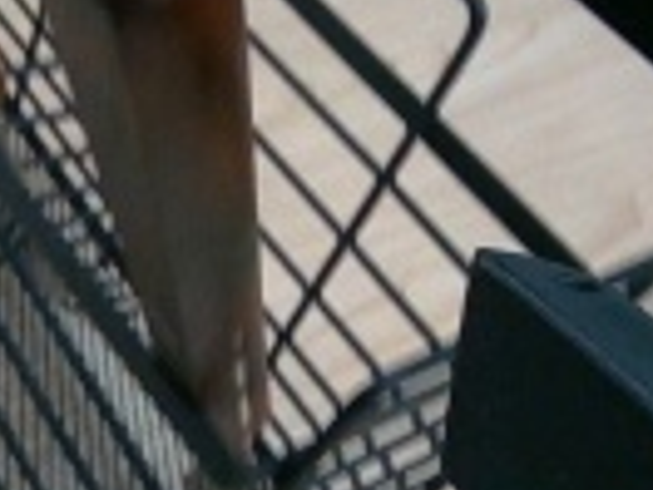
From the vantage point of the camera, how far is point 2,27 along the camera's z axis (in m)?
0.37

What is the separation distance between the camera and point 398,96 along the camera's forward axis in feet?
0.66

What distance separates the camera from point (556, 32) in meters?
0.52

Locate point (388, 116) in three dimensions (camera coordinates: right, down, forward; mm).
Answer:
(21, -49, 427)

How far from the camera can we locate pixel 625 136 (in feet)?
1.58

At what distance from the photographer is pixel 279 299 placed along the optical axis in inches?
13.59

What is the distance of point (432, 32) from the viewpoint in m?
0.48

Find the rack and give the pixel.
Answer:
(22, 343)

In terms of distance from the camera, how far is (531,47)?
0.50 meters

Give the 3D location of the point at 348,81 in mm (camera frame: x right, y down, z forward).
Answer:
(6, -63, 433)

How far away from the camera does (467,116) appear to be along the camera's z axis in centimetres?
44.9
